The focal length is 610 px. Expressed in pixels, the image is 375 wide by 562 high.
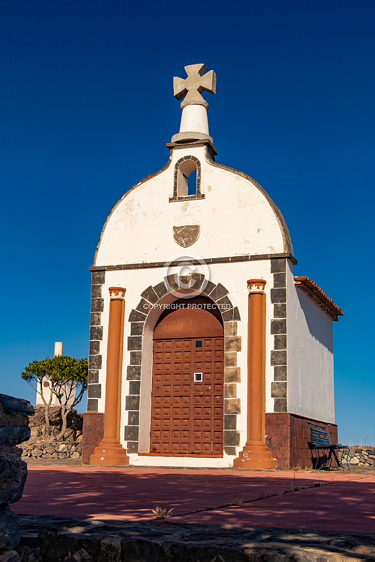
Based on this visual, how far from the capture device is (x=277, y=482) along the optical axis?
755 centimetres

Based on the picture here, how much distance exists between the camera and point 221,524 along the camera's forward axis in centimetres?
373

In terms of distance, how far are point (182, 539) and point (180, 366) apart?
10.7 metres

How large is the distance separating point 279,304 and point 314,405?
350cm

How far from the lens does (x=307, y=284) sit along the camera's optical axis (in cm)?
1380

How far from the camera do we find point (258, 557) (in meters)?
2.83

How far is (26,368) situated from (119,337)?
8847 millimetres

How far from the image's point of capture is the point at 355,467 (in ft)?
55.3

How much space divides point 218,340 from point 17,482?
10.5m

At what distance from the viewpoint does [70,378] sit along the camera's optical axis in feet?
68.5

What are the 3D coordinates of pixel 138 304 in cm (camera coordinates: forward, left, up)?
(1388, 112, -53)

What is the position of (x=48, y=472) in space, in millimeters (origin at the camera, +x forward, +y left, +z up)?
(8900, 2041, -2810)

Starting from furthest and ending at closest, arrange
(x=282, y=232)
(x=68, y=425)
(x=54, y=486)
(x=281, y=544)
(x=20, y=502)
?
1. (x=68, y=425)
2. (x=282, y=232)
3. (x=54, y=486)
4. (x=20, y=502)
5. (x=281, y=544)

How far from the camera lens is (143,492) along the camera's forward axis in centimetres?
594

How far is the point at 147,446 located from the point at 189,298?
3.45 meters

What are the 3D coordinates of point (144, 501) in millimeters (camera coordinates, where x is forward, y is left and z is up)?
(5114, 366, -1858)

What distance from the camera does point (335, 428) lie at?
17.2 m

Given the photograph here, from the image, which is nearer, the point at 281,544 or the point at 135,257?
the point at 281,544

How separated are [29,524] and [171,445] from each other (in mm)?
10314

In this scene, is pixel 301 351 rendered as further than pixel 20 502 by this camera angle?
Yes

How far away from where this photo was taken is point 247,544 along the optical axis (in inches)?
117

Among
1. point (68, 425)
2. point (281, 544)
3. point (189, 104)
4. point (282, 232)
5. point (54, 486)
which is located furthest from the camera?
point (68, 425)

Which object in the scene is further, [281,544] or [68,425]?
[68,425]
